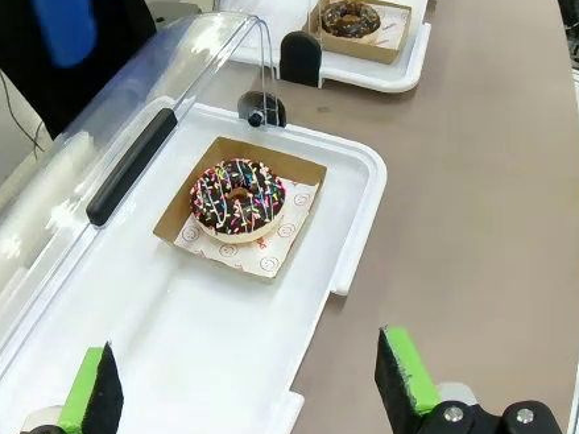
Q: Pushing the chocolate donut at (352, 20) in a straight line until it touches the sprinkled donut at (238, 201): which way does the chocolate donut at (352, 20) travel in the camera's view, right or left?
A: left
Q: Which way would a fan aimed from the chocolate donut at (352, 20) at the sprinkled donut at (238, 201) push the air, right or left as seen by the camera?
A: left
